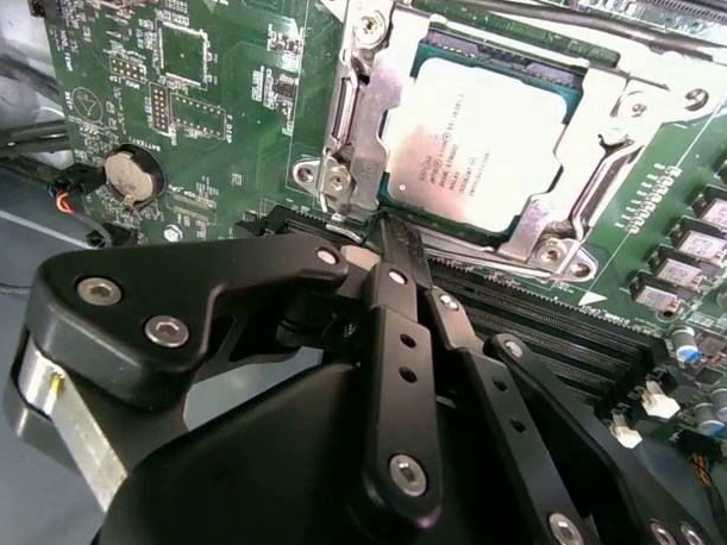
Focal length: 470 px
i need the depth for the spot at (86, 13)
14.8 centimeters.
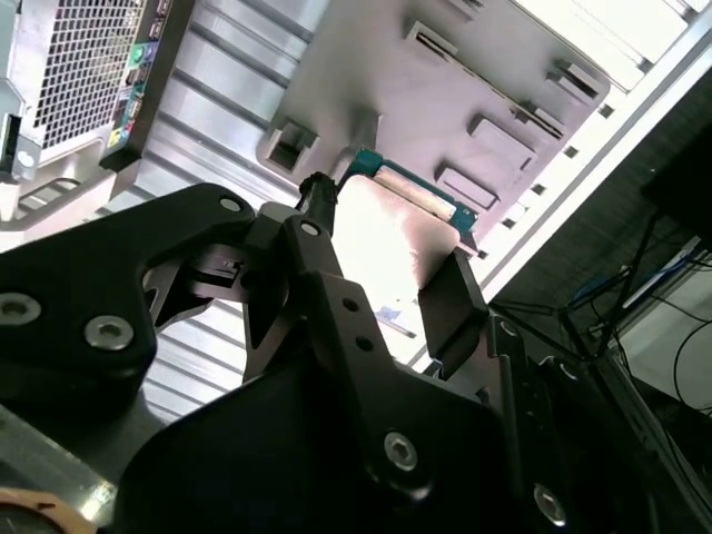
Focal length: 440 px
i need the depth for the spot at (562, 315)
129.9 centimeters.
